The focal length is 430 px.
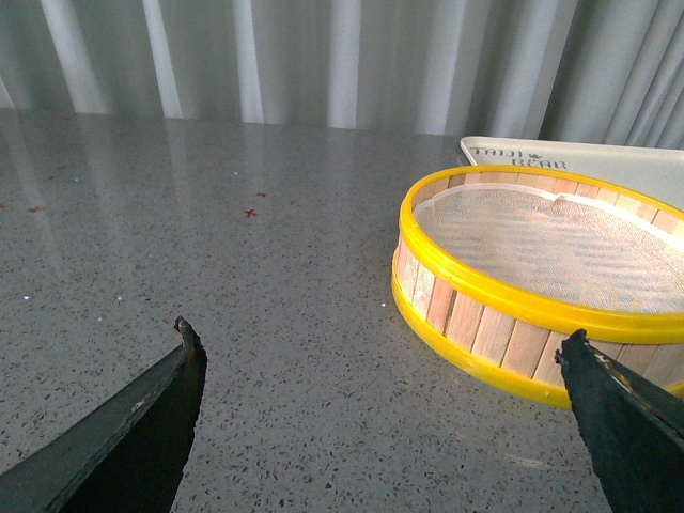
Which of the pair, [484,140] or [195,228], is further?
[484,140]

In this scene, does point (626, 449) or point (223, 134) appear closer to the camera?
point (626, 449)

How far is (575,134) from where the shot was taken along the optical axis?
70.4cm

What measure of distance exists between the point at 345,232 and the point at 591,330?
23.8cm

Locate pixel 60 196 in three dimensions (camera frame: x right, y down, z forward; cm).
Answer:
(-30.2, -7.2, 45.4)

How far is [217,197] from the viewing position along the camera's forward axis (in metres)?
0.464

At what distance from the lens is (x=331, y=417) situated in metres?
0.229

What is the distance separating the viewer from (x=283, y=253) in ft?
1.210

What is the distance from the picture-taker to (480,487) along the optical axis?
0.199 metres

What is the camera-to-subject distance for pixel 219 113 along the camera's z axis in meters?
0.733

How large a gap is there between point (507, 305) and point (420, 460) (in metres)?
0.091

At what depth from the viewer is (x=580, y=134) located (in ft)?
2.298

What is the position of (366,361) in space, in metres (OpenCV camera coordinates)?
(0.015, 0.061, 0.265)

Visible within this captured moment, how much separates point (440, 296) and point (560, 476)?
0.358ft

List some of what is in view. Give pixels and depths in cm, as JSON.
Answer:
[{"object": "speckled grey table", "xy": [215, 268], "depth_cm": 34.5}, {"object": "basket", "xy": [534, 278], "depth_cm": 30.5}]

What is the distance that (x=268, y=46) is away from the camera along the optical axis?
65.1 cm

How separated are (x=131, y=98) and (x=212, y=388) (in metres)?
0.672
